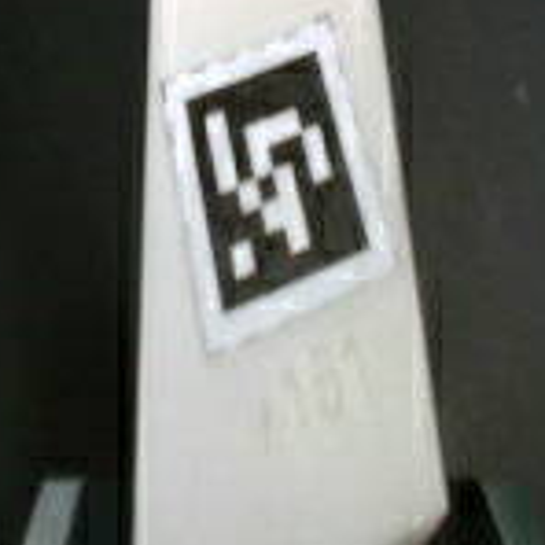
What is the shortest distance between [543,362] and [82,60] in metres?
0.147

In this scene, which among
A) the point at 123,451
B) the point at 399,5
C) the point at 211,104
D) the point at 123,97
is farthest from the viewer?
the point at 399,5

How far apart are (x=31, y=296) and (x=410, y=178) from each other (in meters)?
0.114

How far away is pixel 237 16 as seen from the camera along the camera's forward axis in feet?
0.266

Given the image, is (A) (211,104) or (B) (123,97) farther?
(B) (123,97)

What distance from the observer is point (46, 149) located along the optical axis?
6.60 inches

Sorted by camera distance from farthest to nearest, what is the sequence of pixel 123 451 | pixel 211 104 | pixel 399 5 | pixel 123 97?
1. pixel 399 5
2. pixel 123 97
3. pixel 123 451
4. pixel 211 104

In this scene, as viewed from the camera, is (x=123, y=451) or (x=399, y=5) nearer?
(x=123, y=451)

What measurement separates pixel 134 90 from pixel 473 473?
11.6 centimetres

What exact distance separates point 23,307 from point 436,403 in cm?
11.5

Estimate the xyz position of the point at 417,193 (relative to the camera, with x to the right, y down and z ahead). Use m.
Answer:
(0.045, -0.014, 0.183)

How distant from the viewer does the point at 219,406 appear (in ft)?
0.223

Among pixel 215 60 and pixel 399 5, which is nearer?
pixel 215 60

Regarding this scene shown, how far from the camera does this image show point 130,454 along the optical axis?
0.496 ft

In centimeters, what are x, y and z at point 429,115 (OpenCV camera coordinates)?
(5.1, -2.9, 19.1)

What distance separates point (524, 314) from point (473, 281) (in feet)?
0.052

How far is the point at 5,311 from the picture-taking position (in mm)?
155

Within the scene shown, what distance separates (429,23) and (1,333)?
0.477 ft

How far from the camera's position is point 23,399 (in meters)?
0.151

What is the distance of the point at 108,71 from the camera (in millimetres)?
177

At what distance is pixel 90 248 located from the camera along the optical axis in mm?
163

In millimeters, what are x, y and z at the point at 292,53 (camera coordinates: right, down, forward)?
(3, -17, 80)

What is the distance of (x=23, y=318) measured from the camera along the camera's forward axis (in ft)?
0.510
